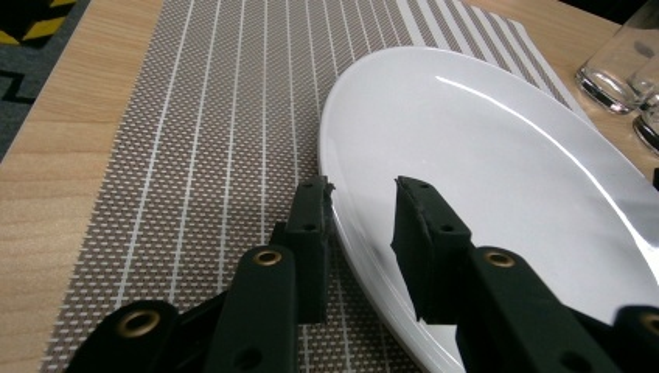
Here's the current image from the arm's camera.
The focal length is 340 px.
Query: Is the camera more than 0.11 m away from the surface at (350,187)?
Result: Yes
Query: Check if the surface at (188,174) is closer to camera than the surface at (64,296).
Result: No
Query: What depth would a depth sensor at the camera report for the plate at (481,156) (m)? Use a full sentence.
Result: Relative to the camera, the plate at (481,156) sits at a depth of 0.236 m.
